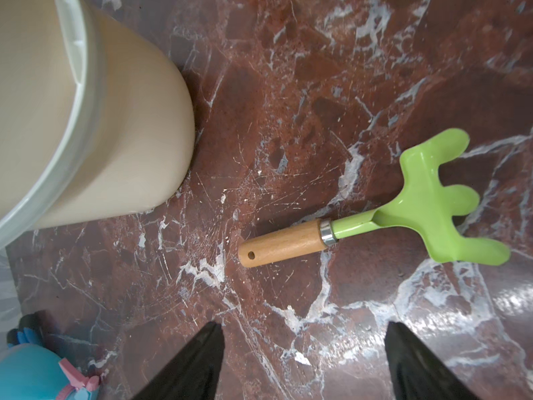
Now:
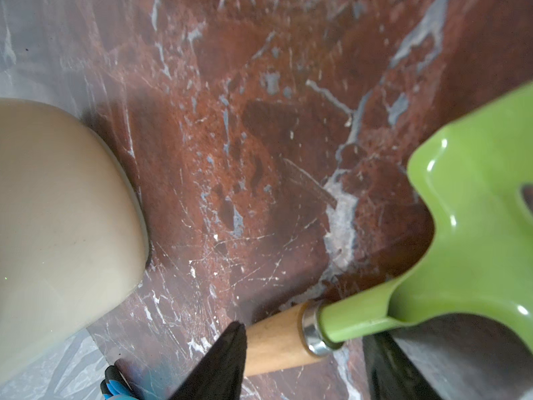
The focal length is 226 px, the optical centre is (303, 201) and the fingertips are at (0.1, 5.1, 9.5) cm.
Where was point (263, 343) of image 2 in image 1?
[287, 234]
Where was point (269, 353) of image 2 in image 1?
[290, 240]
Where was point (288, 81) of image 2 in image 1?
[346, 94]
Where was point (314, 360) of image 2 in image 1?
[321, 248]
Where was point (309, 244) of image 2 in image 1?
[328, 181]
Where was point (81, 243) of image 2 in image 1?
[164, 143]
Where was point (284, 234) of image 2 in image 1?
[314, 174]
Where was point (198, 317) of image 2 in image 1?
[208, 239]
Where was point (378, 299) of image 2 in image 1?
[367, 213]
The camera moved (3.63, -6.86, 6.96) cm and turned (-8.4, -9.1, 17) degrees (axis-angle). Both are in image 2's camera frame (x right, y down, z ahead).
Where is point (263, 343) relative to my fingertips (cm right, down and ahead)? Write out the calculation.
In image 1: (287, 234)
Lens distortion: small
Without the rotation = (287, 234) rotated by (8.4, 9.1, -17) degrees = (328, 199)
Parallax in y = 199 - 343 = -144 px
Pixels from centre = 199 - 201 = -2 px
Depth = (focal length · move down - pixels from centre · move ahead) / parallax = (226 · (-6.86) - (-2) · 6.96) / (-144) = (-1550.36 - (-13.92)) / (-144) = -1536.44 / (-144) = 10.7 cm
Right of the camera ≈ -1.9 cm
Down from the camera ≈ 6.2 cm
Offset = (right, down, depth) - fingertips = (-1.9, 6.2, 10.7) - (0.1, 5.1, 9.5) = (-2.0, 1.1, 1.2) cm
Would closing now pinch that exact spot? maybe
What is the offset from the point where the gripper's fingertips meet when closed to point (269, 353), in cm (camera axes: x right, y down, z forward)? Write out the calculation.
In image 1: (290, 240)
Lens distortion: small
Without the rotation = (290, 240) rotated by (8.4, 9.1, -17) degrees = (332, 204)
Parallax in y = 204 - 353 = -149 px
Pixels from centre = 204 - 201 = 3 px
Depth = (focal length · move down - pixels from centre · move ahead) / parallax = (226 · (-6.86) - 3 · 6.96) / (-149) = (-1550.36 - 20.88) / (-149) = -1571.24 / (-149) = 10.5 cm
Right of the camera ≈ -1.6 cm
Down from the camera ≈ 6.6 cm
Offset = (right, down, depth) - fingertips = (-1.6, 6.6, 10.5) - (0.1, 5.1, 9.5) = (-1.7, 1.5, 1.0) cm
Would closing now pinch that exact spot? no
